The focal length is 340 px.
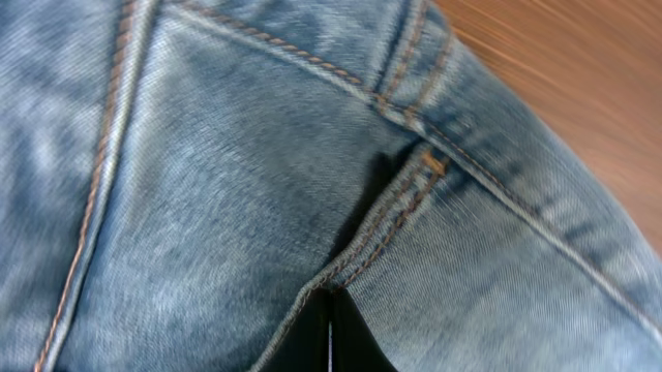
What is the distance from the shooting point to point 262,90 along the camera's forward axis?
3.43 inches

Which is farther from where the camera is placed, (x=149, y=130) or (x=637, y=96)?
(x=637, y=96)

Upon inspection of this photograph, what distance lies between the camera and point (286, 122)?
0.091m

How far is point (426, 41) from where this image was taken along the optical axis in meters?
0.090

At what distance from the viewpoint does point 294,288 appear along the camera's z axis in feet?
0.335

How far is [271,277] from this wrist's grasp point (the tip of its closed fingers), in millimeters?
19

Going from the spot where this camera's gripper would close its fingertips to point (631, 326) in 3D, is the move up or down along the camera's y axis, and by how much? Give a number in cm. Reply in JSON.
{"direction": "down", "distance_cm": 2.2}

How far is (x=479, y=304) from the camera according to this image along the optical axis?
0.384 feet

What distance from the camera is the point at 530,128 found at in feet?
0.337

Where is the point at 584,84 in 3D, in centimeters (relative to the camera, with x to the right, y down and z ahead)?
(7.7, -3.1, 10.1)

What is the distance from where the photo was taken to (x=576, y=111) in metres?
0.103

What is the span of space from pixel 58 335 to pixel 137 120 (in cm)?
6.3

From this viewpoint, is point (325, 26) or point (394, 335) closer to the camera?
point (325, 26)

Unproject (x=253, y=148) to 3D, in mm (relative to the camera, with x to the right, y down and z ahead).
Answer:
(-21, -11, 91)

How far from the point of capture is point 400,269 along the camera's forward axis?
4.20 inches

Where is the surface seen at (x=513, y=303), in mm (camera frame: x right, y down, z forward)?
(66, 42, 120)

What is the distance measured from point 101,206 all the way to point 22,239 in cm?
2.0

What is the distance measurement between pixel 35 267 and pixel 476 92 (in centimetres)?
12.7

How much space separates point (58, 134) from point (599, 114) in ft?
0.503

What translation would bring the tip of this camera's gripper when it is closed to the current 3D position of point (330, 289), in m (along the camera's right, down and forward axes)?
(0.001, -0.002, 0.008)

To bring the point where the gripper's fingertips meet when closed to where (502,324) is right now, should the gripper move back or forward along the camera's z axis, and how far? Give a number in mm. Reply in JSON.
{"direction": "forward", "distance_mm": 26}

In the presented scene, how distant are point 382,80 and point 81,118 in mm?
76

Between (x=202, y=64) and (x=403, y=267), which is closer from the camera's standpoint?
(x=202, y=64)

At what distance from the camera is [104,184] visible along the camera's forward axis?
0.083 metres

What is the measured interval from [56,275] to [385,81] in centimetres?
10.1
